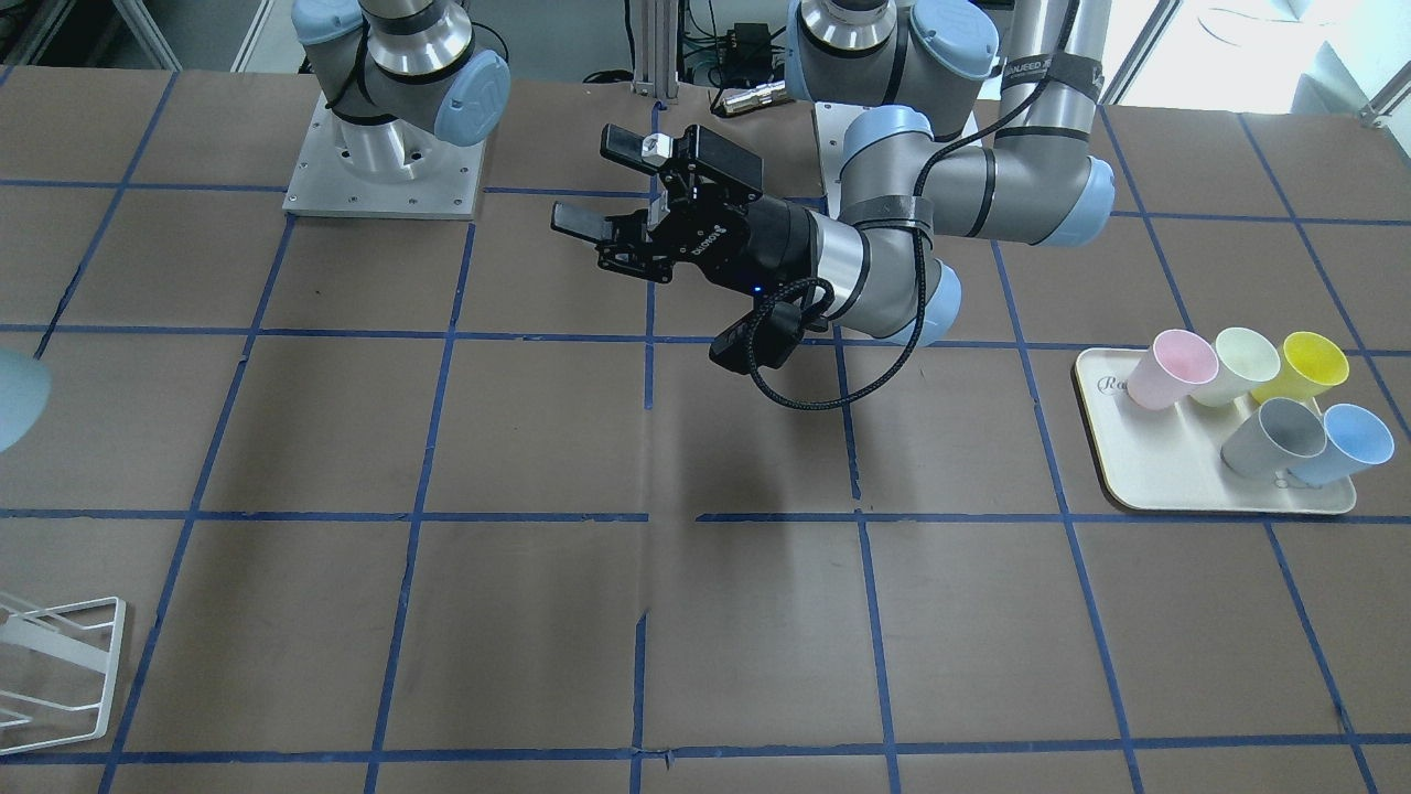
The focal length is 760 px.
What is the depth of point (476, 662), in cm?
76.9
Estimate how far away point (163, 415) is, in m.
0.88
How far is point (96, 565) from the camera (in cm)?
80.0
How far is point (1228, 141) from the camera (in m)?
1.21
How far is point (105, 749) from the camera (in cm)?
71.5
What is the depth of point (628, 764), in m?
0.73
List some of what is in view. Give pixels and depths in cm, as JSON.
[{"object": "cream plastic tray", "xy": [1169, 458], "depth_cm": 91.3}, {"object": "yellow plastic cup", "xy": [1310, 363], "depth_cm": 93.2}, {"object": "white wire cup rack", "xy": [86, 635], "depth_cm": 75.9}, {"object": "silver aluminium frame post", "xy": [656, 39], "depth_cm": 111.1}, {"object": "cream white plastic cup", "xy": [1246, 360], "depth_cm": 92.9}, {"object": "pink plastic cup", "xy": [1176, 363], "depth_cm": 93.3}]
